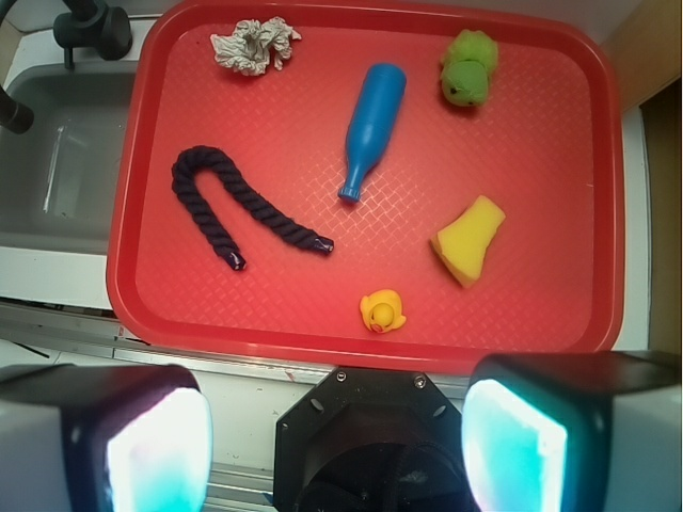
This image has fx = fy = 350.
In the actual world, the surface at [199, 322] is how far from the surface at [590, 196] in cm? 34.6 centimeters
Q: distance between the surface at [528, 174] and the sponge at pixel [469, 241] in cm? 9.2 centimeters
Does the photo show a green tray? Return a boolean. False
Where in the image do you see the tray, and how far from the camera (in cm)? [161, 309], 28.6 centimeters
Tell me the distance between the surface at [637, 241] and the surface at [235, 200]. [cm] 35.1 centimeters
